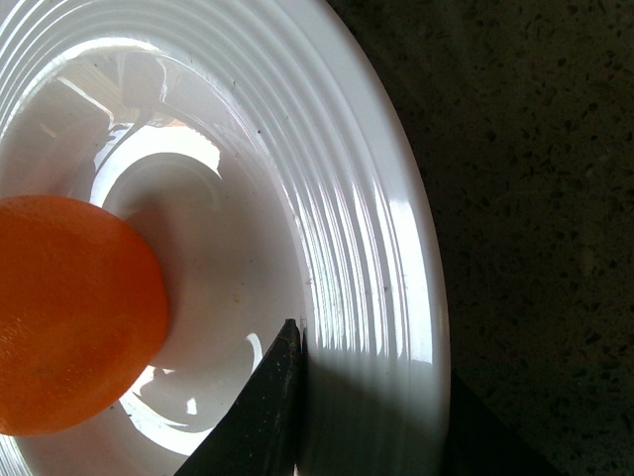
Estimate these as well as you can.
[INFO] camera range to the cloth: no cloth in view
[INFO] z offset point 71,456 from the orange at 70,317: 4.3 centimetres
